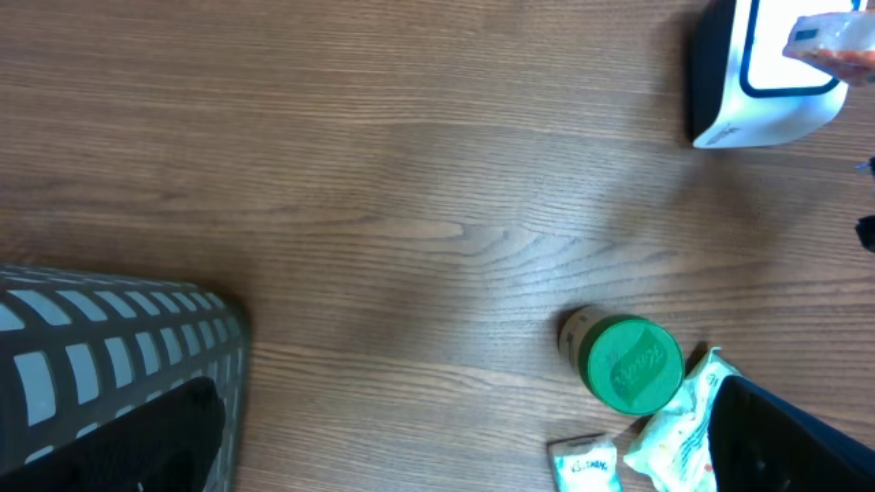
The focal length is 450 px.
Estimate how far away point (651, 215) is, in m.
0.38
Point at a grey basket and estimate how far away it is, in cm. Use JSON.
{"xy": [111, 336], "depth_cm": 20.1}
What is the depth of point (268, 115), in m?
0.40
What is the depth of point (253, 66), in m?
0.40
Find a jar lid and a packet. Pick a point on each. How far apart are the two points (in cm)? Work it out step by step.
Jar lid: at (633, 369), depth ≈ 29.7 cm
Packet: at (584, 455), depth ≈ 35.3 cm
Difference across the image ≈ 8.6 cm
Depth difference = 35.3 - 29.7 = 5.6 cm
Straight-line distance = √(difference across the image² + depth difference²) = √(8.6² + 5.6²) = 10.3 cm
